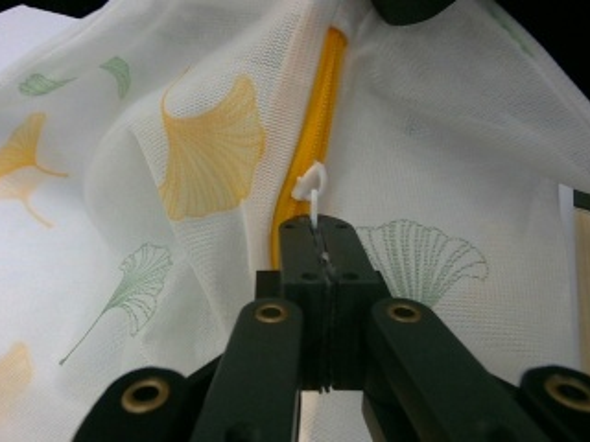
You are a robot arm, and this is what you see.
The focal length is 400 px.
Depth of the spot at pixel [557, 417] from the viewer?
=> Around 5.1 cm.
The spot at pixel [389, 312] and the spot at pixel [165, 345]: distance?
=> Around 12.2 cm.
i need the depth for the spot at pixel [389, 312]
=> Around 6.9 cm.
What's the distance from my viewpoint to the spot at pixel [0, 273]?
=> Around 17.8 cm.
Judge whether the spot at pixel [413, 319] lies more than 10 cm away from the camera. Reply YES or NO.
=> NO.
